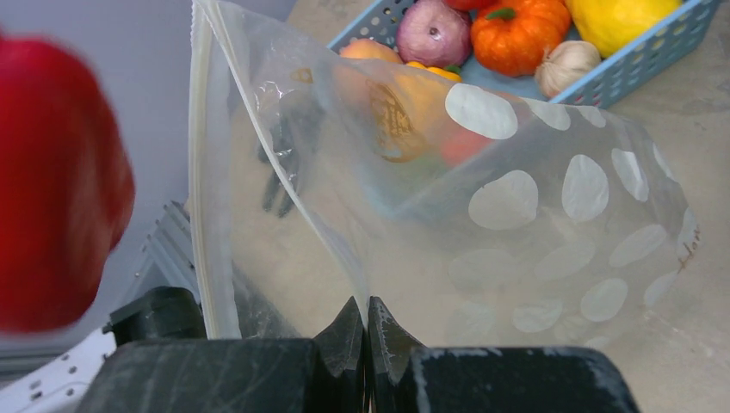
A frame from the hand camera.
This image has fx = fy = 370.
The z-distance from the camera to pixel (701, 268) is 26.2cm.
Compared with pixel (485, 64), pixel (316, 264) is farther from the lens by 9.4cm.
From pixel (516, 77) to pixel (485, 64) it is 3.7cm.
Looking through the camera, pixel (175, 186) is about 61.7cm away.
